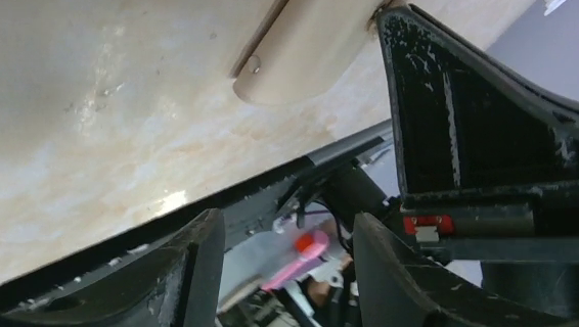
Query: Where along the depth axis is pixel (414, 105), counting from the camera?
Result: ~18.7 centimeters
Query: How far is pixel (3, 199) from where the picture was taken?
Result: ~14.4 centimeters
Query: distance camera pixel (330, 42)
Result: ~19.9 centimeters
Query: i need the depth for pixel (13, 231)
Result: ~16.3 centimeters
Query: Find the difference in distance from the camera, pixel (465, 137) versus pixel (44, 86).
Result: ~6.2 centimeters
